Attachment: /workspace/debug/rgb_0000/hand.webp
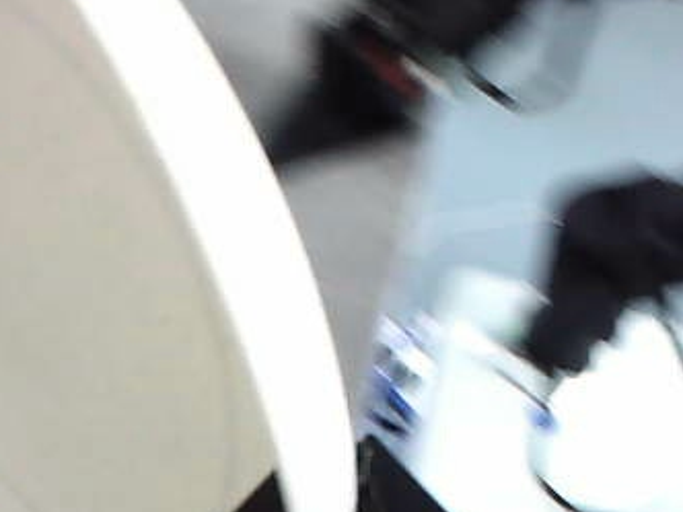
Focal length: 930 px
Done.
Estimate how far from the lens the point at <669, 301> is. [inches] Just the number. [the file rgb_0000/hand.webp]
23.3
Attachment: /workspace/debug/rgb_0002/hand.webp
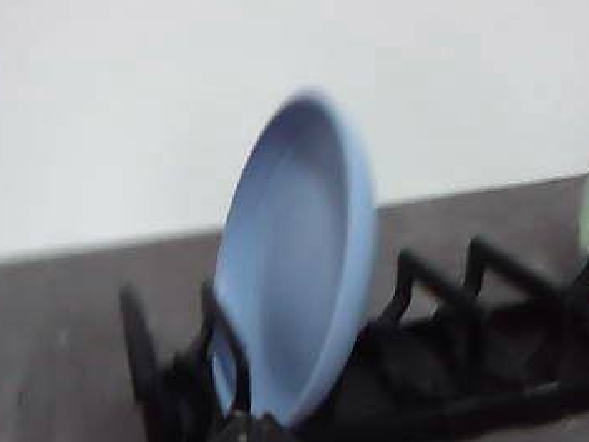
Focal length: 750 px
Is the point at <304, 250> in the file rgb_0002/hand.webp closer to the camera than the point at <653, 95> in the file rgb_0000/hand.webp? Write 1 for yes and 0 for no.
1
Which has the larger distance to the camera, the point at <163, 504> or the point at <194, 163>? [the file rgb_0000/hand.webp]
point at <163, 504>
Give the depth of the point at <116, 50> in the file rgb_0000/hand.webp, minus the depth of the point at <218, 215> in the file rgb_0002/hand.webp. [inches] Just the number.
-26.8
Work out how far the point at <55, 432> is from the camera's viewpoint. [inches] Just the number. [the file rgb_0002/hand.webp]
17.4
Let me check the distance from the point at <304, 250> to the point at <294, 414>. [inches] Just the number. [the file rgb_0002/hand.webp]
4.4
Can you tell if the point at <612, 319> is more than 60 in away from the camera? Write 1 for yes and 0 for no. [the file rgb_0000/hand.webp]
0
